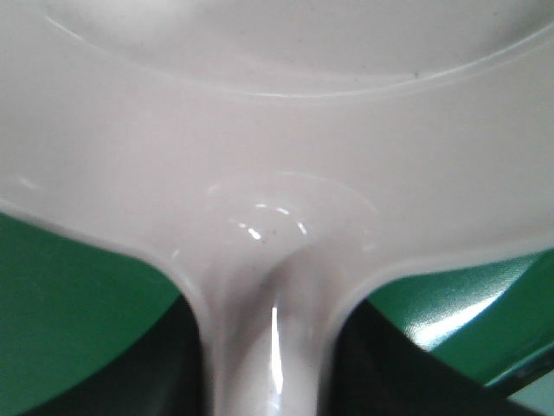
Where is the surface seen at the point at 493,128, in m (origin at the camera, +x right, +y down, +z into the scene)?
(0.059, -0.016, 0.112)

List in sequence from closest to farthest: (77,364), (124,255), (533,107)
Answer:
(533,107)
(124,255)
(77,364)

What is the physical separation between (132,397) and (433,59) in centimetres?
10.3

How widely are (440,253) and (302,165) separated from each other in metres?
0.053

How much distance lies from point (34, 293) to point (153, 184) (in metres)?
0.148

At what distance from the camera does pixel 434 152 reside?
0.113 metres

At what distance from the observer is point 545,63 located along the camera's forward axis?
0.108 meters

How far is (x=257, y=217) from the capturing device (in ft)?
0.371

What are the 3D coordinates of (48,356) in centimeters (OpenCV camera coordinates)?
(-12.7, 9.8, 25.2)

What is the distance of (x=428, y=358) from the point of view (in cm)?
7.2

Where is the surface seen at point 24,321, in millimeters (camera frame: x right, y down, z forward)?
(-131, 72, 234)

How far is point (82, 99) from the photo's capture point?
116mm

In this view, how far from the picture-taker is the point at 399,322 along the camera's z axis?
202 mm

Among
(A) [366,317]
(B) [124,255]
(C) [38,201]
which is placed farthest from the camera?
(B) [124,255]

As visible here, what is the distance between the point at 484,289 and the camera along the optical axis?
0.619 ft

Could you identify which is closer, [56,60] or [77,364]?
[56,60]

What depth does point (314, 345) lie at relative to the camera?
0.091 m

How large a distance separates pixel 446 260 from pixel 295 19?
89 millimetres

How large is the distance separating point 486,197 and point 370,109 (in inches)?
1.49

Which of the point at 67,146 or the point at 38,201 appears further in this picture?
the point at 38,201

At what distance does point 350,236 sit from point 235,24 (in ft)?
0.205

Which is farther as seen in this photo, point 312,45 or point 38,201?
point 38,201

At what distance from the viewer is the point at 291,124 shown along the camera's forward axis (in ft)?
0.388
